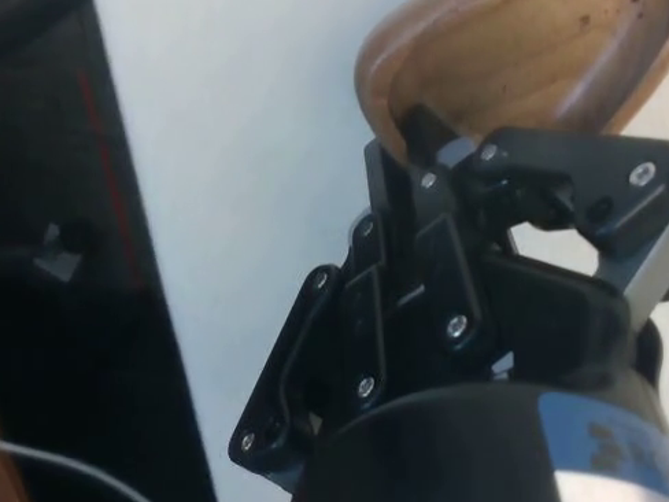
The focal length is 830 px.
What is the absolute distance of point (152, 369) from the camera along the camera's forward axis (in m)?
0.508

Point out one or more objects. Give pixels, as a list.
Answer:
- cup (527, 33)

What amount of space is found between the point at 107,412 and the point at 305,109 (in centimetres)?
32.1

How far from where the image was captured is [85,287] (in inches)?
20.87

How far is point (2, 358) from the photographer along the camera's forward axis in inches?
22.83

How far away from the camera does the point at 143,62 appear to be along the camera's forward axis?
1.149 feet

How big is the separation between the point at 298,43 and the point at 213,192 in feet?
0.285

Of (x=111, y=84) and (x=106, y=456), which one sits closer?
(x=111, y=84)

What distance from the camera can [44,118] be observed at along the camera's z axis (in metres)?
0.508

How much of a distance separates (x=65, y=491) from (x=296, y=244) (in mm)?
399

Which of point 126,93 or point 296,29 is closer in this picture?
point 296,29

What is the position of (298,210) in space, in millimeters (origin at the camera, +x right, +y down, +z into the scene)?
(-16, -18, 371)

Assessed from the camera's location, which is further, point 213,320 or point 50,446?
point 50,446

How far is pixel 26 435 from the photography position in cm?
62.4

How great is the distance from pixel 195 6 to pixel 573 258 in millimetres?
181

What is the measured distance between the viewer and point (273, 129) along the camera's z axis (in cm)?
35.0

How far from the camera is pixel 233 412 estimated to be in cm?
46.5

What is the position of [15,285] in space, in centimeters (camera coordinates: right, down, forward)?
(-22.0, 2.4, 57.1)
